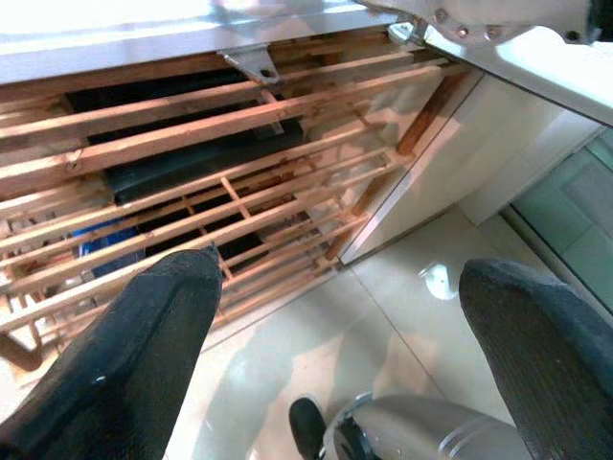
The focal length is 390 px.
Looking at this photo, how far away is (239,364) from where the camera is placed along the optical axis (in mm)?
793

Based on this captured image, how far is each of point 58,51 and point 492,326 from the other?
0.918 feet

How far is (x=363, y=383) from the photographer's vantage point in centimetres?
84.7

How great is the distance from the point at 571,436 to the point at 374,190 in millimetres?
664

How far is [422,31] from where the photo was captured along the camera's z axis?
15.11 inches

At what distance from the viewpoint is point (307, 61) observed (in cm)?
37.7

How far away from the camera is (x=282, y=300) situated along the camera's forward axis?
88.0 centimetres

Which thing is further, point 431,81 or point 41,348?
point 41,348

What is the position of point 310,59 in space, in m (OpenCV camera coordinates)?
(0.001, -0.168, 0.376)

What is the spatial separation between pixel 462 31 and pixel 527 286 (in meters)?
0.35

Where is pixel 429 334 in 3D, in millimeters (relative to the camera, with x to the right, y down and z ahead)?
(296, 255, 948)

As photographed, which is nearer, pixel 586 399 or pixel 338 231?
pixel 586 399

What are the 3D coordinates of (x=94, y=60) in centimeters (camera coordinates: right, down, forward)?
(-14.4, -11.4, 25.5)

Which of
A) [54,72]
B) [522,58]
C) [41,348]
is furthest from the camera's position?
[41,348]

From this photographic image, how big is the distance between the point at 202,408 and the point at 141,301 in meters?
0.77

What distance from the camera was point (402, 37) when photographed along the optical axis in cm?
39.9

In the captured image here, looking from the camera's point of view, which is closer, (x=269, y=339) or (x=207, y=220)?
(x=207, y=220)

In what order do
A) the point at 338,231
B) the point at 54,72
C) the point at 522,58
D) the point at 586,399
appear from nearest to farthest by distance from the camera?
the point at 586,399, the point at 54,72, the point at 522,58, the point at 338,231

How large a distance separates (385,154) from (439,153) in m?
0.09

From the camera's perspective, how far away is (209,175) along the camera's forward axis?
0.45m

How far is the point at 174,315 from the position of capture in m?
0.07

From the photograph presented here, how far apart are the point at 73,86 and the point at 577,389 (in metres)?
0.32

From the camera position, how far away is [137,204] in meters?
0.41
